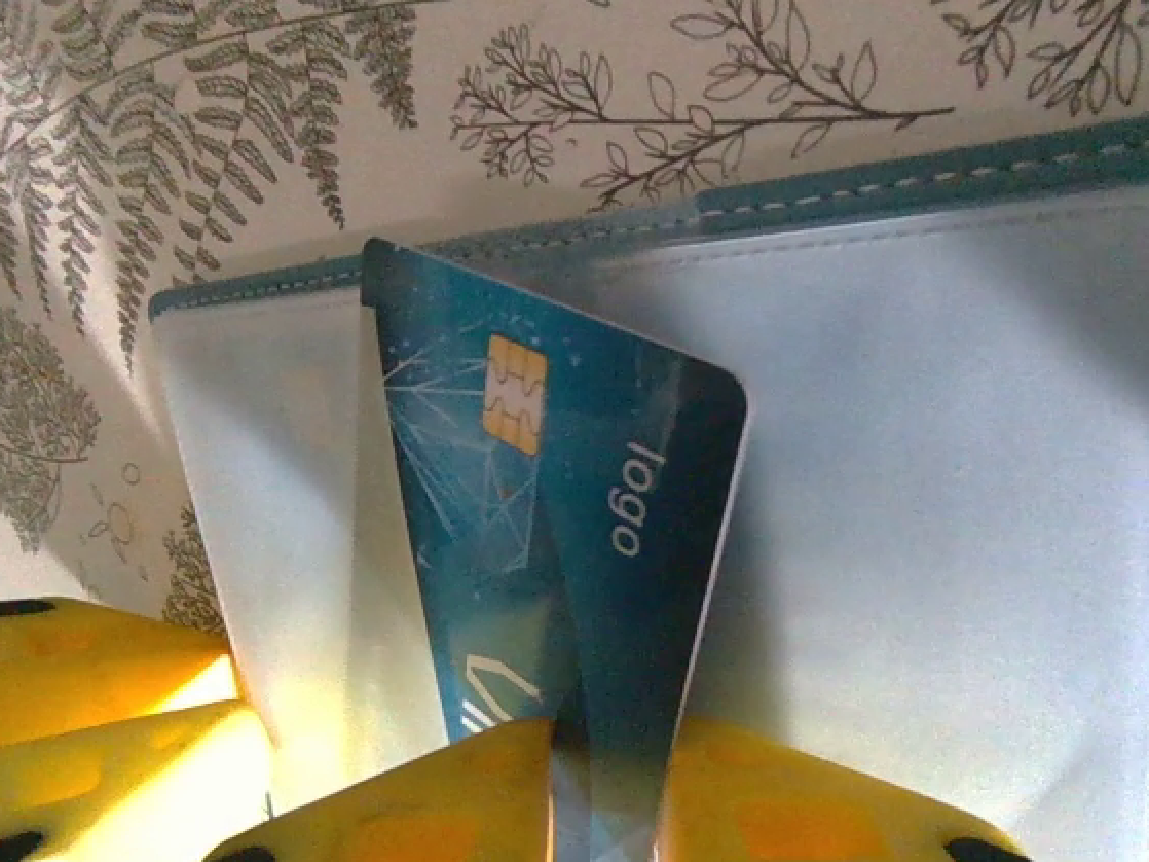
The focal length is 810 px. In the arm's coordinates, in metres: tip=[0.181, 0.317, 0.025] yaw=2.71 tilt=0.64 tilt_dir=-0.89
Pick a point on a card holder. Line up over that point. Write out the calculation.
Card holder: pixel (960, 453)
Spot straight below the gripper: (612, 752)
Error right in the image ≈ 0.034 m
Error up in the image ≈ 0.038 m
Image right, in the arm's axes = (cos(yaw), sin(yaw)) = (cos(2.71), sin(2.71)) = (-0.908, 0.418)
Image up, in the arm's axes = (-sin(yaw), cos(yaw)) = (-0.418, -0.908)
Move = error right × image right + error up × image up = 0.034 × (-0.908, 0.418) + 0.038 × (-0.418, -0.908) = (-0.047, -0.020) m
New position = tip + move = (0.181, 0.317) + (-0.047, -0.020) = (0.134, 0.297) m
Length of the move = √((-0.047)² + (-0.020)²) = 0.051 m
Lined up before the move (within 0.02 m)? 0.051 ≥ 0.02, so no
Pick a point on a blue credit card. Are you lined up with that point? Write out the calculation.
Blue credit card: pixel (560, 515)
Spot straight below the gripper: (612, 752)
Error right in the image ≈ -0.005 m
Error up in the image ≈ 0.028 m
Image right, in the arm's axes = (cos(yaw), sin(yaw)) = (cos(2.71), sin(2.71)) = (-0.908, 0.418)
Image up, in the arm's axes = (-sin(yaw), cos(yaw)) = (-0.418, -0.908)
Move = error right × image right + error up × image up = -0.005 × (-0.908, 0.418) + 0.028 × (-0.418, -0.908) = (-0.007, -0.028) m
New position = tip + move = (0.181, 0.317) + (-0.007, -0.028) = (0.174, 0.289) m
Length of the move = √((-0.007)² + (-0.028)²) = 0.029 m
Lined up (within 0.02 m)? 0.029 ≥ 0.02, so no
